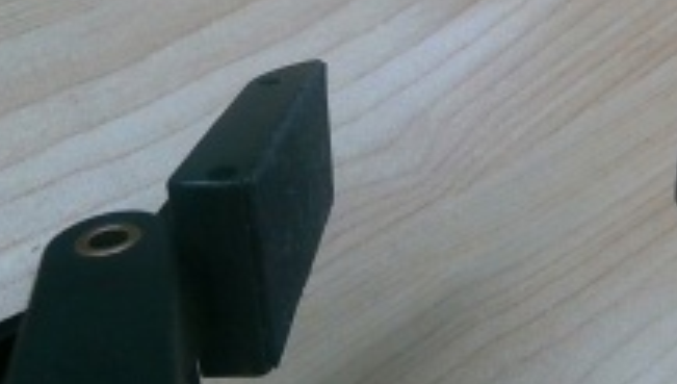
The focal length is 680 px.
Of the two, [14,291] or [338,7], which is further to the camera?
[338,7]

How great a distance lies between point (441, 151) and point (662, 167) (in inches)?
2.31

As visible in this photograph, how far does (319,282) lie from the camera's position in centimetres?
14.7

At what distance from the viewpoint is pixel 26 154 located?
0.155m

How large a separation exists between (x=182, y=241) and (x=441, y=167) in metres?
0.090

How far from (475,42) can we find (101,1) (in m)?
0.094

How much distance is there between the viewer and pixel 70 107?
160 millimetres

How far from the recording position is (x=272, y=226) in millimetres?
84

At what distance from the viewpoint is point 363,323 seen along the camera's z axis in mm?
143

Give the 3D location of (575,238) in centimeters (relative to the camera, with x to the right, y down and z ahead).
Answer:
(5.6, 1.1, 15.4)

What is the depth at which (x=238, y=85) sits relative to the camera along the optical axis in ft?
0.541

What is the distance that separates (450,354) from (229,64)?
0.085 m

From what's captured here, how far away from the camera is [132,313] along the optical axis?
0.068 metres

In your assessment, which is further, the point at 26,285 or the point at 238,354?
the point at 26,285

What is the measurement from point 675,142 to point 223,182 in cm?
13.6

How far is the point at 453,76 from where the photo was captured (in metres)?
0.171

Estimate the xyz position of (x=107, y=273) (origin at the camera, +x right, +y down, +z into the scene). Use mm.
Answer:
(-22, 8, 74)

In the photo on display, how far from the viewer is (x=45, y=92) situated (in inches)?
6.35

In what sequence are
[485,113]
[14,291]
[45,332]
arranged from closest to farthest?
1. [45,332]
2. [14,291]
3. [485,113]

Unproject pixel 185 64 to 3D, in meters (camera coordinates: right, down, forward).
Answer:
(-0.035, -0.031, 0.167)

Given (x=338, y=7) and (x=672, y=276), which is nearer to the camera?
(x=672, y=276)

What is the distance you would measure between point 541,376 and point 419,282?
0.105 feet

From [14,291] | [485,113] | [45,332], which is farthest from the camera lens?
[485,113]
